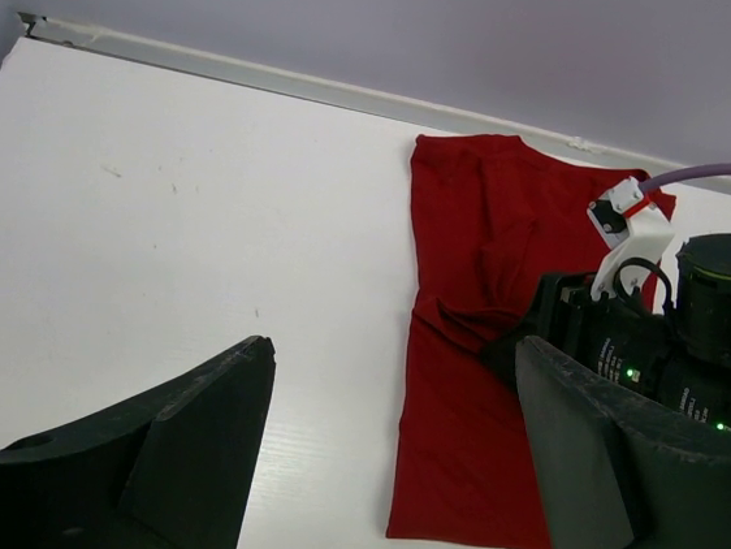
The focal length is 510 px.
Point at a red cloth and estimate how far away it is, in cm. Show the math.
Position in the image: (500, 220)
Opposite edges: (490, 545), (530, 148)
Size in the image = sqrt((530 - 490)**2 + (545 - 148)**2) = 399 px
True size ~ 39.3 cm
Distance from the camera = focal length * true size / size in the image = 510 * 39.3 / 399 = 50.2 cm
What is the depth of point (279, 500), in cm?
38.3
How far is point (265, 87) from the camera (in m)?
0.528
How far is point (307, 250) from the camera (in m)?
0.466
